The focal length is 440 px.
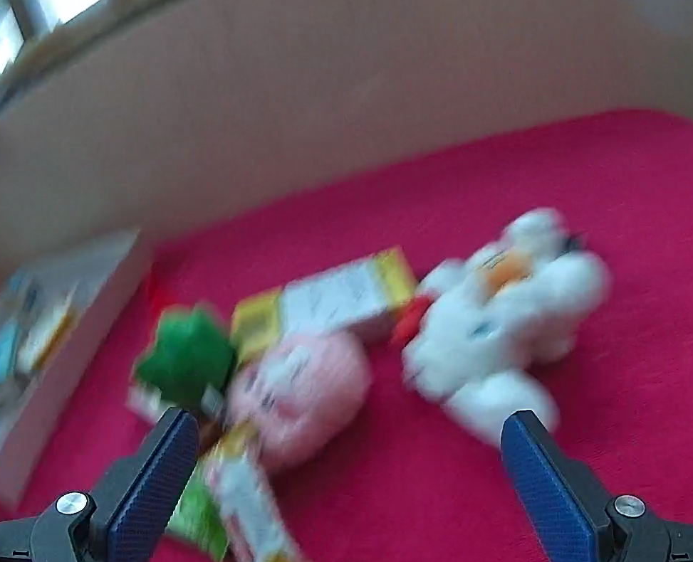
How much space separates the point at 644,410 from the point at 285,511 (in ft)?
0.582

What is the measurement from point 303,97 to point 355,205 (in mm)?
128

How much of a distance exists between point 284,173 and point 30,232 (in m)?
0.357

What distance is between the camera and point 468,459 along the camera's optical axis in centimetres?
18.0

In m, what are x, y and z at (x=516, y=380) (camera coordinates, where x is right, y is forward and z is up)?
(0.070, 0.167, -0.041)

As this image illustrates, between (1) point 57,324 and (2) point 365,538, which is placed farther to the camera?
(1) point 57,324

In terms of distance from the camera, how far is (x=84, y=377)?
1.072 feet

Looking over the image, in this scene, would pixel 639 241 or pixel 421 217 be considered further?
pixel 421 217

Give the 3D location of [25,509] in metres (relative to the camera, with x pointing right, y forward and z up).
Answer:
(-0.234, 0.221, -0.161)

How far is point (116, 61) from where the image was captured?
1.233 feet

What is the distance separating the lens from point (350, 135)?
1.466 ft

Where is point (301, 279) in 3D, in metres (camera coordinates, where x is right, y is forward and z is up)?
(-0.035, 0.339, 0.001)

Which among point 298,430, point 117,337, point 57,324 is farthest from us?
point 117,337

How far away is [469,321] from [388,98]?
0.318 metres

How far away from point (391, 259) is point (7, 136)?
490mm

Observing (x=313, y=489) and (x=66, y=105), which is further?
(x=66, y=105)

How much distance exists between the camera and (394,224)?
36.2 centimetres

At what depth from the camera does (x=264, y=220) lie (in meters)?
0.451

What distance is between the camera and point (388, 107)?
432 millimetres

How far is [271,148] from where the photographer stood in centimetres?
44.9

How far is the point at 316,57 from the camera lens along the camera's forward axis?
1.304ft

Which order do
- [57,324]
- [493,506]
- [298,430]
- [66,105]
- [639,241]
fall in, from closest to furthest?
[493,506]
[298,430]
[639,241]
[57,324]
[66,105]

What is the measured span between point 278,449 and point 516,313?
0.118 meters
